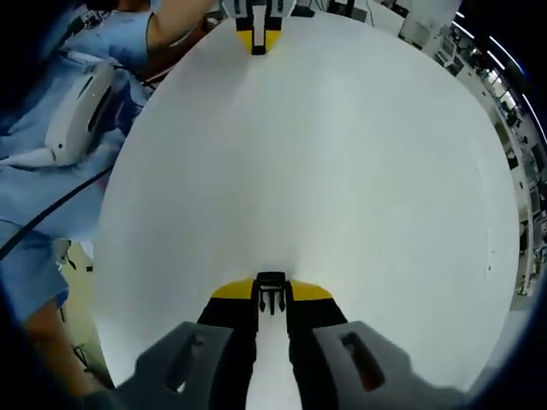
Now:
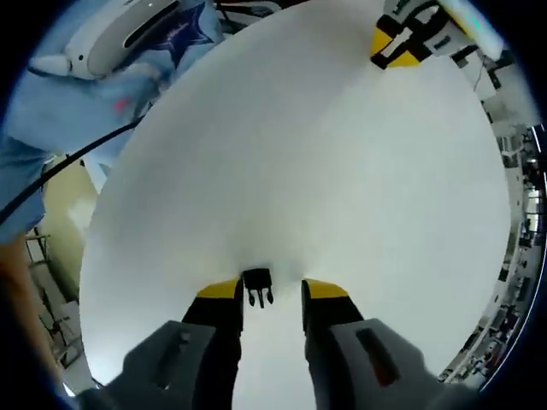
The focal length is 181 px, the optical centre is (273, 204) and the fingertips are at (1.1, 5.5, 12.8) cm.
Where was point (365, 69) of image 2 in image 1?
[250, 62]
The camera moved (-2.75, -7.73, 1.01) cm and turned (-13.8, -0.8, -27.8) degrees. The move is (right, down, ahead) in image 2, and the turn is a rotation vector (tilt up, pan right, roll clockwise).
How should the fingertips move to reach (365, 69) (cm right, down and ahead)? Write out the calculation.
Match in image 1: (250, 62)
Lens distortion: too large to triangulate
Depth by eye ≈ 13.3 cm
Right of the camera ≈ 9.8 cm
Down from the camera ≈ -14.4 cm
From the fingertips = (right, down, depth) - fingertips = (9.8, -14.4, 13.3) - (1.1, 5.5, 12.8) = (8.7, -19.9, 0.5) cm
Would closing now pinch that exact spot? no
